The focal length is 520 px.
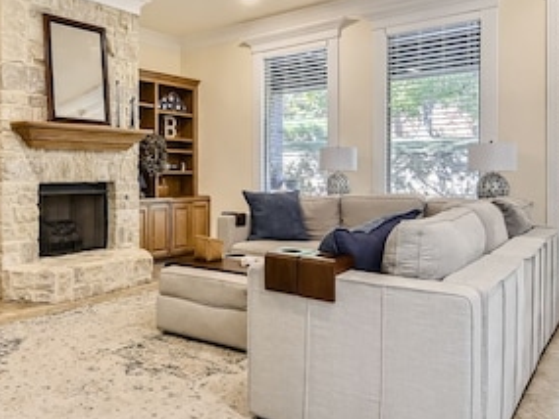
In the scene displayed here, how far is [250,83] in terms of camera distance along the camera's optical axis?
694cm

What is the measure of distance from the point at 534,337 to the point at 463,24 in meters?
3.45

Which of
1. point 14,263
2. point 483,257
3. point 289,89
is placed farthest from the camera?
point 289,89

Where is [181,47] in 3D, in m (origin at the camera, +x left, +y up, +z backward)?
(1.48, 2.39, -7.47)

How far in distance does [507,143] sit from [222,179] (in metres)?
3.44

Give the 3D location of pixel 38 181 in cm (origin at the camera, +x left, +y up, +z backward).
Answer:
(233, 27, -465)

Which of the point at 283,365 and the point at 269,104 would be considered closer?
the point at 283,365

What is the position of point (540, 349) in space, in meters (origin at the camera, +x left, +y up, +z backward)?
(-1.54, -0.85, -3.76)

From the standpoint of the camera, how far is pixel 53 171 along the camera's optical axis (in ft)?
15.7

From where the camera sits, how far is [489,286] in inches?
86.4

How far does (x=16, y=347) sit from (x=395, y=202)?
3553 millimetres

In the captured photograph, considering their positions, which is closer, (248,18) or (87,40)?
(87,40)

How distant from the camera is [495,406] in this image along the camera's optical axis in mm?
2365

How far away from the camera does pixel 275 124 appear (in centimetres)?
684

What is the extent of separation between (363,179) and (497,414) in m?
3.88

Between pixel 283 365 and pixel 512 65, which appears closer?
pixel 283 365

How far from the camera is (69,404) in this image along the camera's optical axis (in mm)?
2485

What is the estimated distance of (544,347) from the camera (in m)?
3.99

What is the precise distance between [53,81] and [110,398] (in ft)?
11.0

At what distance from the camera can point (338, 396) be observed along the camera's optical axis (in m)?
2.28

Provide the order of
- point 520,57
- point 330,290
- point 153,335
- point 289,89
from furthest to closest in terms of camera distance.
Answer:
point 289,89
point 520,57
point 153,335
point 330,290

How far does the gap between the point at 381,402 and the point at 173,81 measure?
5.61 metres

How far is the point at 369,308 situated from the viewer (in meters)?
2.17
